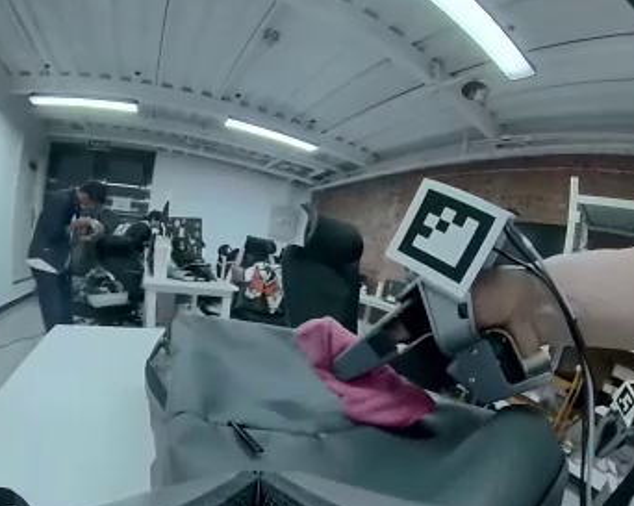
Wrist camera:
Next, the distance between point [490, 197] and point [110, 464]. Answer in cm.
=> 360 centimetres
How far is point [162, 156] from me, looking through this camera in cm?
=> 443 centimetres
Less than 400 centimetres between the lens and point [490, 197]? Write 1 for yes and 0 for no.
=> 1
